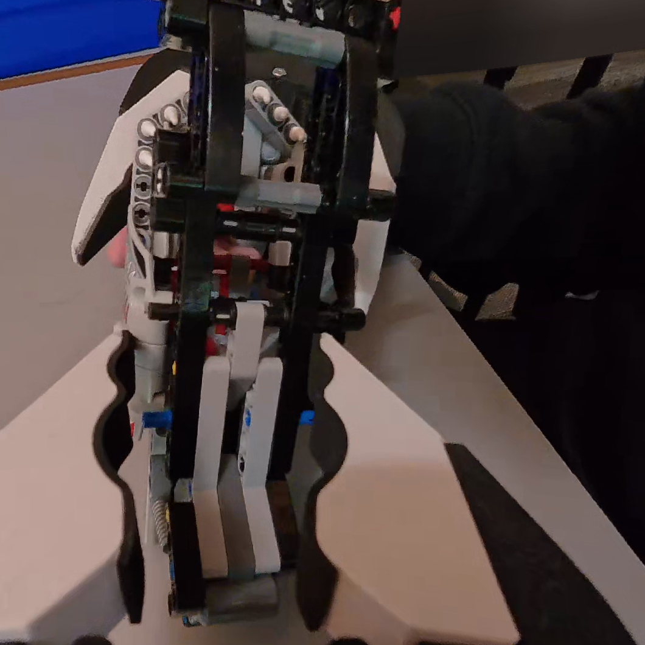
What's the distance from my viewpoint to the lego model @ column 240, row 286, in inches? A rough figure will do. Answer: Somewhere near 5 inches.
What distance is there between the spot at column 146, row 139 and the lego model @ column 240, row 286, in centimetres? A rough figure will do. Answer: They're about 7 centimetres apart.
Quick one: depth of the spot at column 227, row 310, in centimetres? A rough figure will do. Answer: Estimated at 13 centimetres.
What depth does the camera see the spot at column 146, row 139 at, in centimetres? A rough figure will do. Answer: 17 centimetres.
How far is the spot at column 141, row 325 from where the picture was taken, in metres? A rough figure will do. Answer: 0.13 metres from the camera.
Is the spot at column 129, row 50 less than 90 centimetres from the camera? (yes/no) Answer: Yes.
